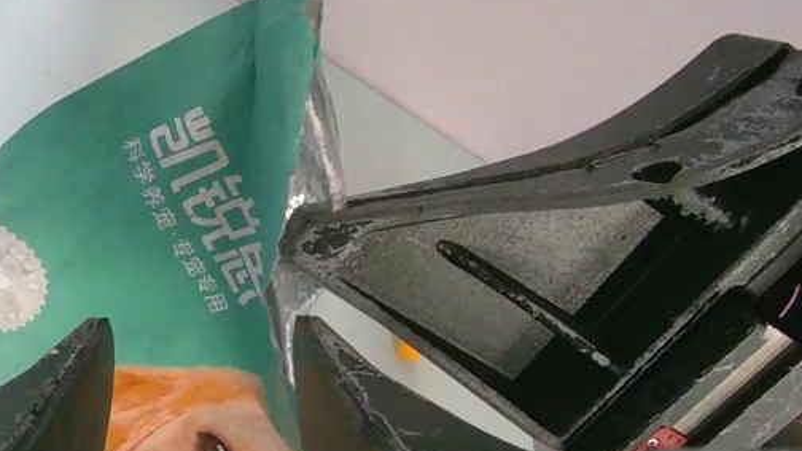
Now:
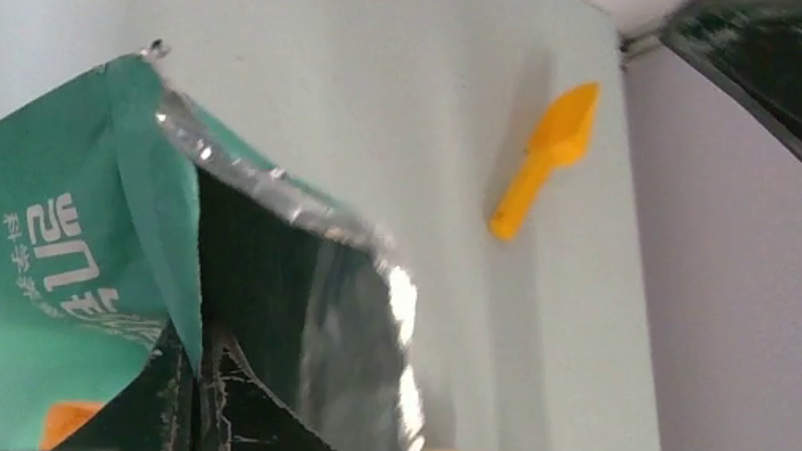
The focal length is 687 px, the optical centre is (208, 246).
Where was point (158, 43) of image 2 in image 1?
hidden
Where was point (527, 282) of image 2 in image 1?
hidden
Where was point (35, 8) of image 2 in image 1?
out of view
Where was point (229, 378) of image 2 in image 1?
on the gripper
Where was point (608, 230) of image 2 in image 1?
hidden
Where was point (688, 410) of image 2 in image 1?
out of view
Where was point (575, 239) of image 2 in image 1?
hidden
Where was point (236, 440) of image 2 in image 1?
on the gripper
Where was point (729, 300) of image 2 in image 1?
hidden
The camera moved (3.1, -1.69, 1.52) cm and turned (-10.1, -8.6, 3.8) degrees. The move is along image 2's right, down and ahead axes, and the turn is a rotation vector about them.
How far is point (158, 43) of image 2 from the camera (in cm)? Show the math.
Match in image 1: hidden, so can't triangulate
Depth by eye ≈ 53.1 cm
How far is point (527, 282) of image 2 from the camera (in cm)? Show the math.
Match in image 1: hidden, so can't triangulate
Depth by eye ≈ 72.3 cm
